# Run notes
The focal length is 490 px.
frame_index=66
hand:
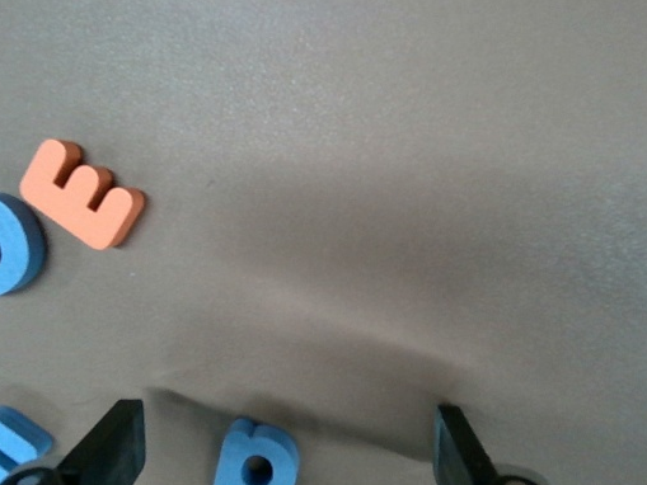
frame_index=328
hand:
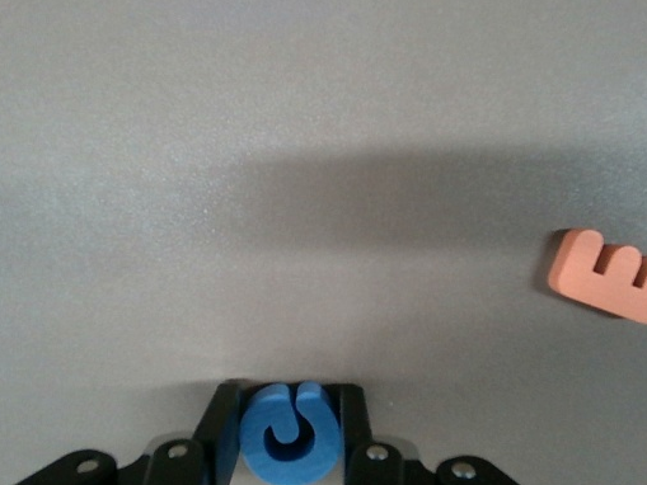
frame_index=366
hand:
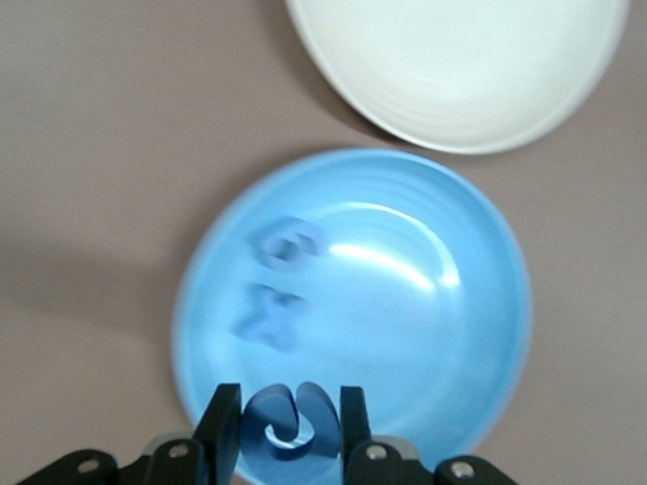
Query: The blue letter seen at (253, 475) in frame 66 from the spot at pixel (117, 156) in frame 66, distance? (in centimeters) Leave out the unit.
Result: 10.6
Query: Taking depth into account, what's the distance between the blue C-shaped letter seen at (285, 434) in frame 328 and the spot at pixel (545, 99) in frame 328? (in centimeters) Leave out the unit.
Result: 12.7
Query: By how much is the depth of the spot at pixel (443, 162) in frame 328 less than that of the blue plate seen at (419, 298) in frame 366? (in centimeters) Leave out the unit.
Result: 14.3
